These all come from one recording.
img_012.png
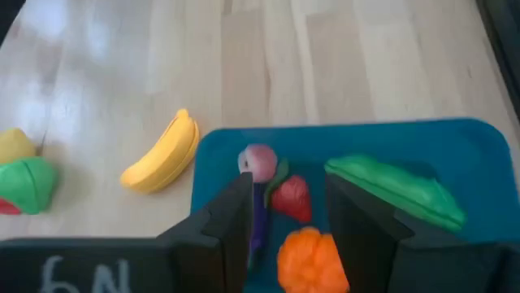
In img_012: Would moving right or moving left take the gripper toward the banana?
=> left
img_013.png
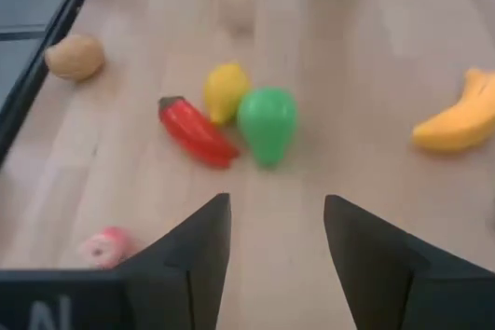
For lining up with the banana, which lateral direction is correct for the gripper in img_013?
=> right
